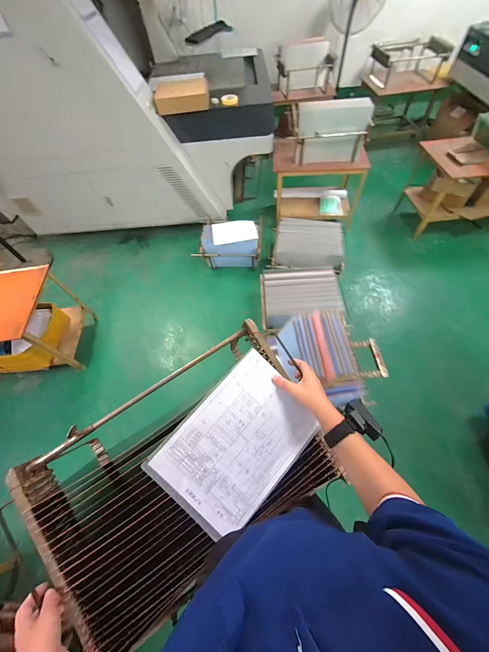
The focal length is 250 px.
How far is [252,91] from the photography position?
1.782m

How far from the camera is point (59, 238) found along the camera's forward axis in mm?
2162

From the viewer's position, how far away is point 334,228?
5.277 ft

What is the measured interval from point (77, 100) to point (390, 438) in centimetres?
268.1

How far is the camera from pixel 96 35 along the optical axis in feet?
3.959

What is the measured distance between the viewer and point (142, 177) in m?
1.799

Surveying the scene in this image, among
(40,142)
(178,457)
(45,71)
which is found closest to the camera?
(178,457)

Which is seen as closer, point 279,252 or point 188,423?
point 188,423

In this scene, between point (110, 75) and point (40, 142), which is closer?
point (110, 75)

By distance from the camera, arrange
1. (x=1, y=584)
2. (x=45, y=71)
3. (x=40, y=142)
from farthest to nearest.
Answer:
1. (x=40, y=142)
2. (x=45, y=71)
3. (x=1, y=584)

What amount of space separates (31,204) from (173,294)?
1243 millimetres

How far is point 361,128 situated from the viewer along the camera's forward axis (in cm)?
145.5

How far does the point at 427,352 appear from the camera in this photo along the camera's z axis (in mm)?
1424

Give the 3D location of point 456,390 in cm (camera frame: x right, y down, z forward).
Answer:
(111.3, 34.2, 128.9)

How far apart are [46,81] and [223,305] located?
5.320 ft

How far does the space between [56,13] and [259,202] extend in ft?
4.826

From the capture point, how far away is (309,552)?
24.5cm

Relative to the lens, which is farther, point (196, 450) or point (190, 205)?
point (190, 205)

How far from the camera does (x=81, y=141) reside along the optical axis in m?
1.608

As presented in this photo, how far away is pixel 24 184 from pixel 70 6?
107.8cm

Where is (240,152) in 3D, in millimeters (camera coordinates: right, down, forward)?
(-30, -1265, 1783)

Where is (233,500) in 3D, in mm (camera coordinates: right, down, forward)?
(-20, 332, 467)

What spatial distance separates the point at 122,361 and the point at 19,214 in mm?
1678
